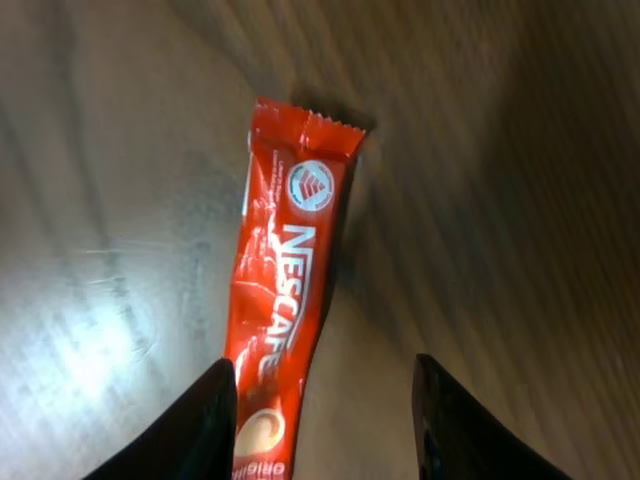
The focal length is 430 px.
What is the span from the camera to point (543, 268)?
14.6 cm

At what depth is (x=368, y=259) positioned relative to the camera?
0.471 ft

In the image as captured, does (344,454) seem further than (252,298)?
Yes

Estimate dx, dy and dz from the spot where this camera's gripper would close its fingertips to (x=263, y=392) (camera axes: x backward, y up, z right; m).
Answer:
(-0.038, -0.012, -0.017)

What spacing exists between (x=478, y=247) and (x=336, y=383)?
66 millimetres

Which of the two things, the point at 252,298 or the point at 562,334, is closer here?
the point at 252,298

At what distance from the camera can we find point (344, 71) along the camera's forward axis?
13.6cm

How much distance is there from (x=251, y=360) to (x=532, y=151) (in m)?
0.11

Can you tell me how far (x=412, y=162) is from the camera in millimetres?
140

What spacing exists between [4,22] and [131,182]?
0.199 feet

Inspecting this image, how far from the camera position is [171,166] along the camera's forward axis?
0.14m

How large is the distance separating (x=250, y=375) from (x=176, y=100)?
0.289 ft

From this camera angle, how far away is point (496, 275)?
0.479 ft

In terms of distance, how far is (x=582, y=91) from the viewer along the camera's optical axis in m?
0.14

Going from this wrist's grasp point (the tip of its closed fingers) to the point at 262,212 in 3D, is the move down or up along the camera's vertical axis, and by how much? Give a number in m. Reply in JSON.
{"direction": "up", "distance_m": 0.042}

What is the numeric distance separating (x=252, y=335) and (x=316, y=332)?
0.02 meters

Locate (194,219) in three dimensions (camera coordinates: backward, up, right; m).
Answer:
(-0.140, 0.007, -0.041)

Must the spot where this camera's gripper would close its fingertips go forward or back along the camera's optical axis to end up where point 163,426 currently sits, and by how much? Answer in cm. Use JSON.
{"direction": "back", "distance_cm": 2.4}

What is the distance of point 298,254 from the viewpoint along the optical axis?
0.12 m

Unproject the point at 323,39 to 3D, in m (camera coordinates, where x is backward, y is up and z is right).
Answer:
(-0.134, 0.063, 0.001)

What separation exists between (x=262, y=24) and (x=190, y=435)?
0.12 m

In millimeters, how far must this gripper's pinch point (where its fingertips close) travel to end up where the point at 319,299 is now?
41

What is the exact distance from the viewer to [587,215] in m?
0.14

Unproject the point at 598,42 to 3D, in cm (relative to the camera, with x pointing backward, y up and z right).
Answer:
(-13.8, 6.4, 8.9)
